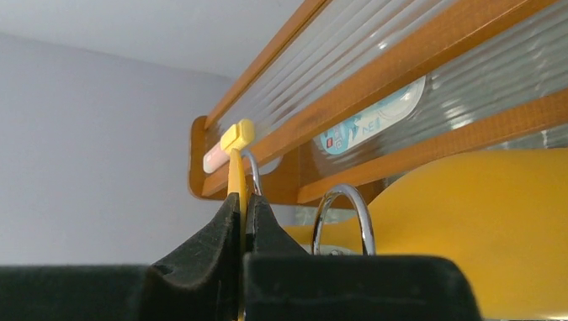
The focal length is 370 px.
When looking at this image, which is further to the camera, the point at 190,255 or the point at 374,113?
the point at 374,113

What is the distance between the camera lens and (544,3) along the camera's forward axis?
128 mm

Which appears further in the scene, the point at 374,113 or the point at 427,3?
the point at 374,113

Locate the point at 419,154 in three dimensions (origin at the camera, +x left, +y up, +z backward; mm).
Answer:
(-119, 6, -329)

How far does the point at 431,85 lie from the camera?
32.9 cm

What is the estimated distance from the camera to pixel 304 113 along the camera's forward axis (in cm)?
25.3

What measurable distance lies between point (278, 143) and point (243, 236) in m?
0.184

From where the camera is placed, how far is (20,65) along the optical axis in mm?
608

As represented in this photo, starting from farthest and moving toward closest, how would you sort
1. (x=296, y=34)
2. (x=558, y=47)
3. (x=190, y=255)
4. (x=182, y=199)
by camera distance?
(x=182, y=199), (x=558, y=47), (x=296, y=34), (x=190, y=255)

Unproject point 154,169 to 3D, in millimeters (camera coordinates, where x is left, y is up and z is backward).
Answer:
(253, -17, -699)

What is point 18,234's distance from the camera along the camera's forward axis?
0.583 meters

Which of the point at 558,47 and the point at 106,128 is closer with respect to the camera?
the point at 558,47

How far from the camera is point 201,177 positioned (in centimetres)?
43.6

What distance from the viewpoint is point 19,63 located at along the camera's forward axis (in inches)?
23.89

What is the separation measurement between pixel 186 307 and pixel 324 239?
0.376 feet

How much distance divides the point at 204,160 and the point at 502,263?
12.80 inches

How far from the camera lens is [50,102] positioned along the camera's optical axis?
62.5 cm

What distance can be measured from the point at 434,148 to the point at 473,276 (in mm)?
186

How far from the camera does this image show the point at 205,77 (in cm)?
76.8

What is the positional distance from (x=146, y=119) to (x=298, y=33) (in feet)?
1.668

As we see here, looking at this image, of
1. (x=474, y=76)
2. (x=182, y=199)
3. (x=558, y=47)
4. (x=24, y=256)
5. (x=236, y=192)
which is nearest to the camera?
(x=236, y=192)

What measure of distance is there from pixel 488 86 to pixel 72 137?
25.68 inches

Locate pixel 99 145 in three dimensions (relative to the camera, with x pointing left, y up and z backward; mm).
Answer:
(342, 27, -656)
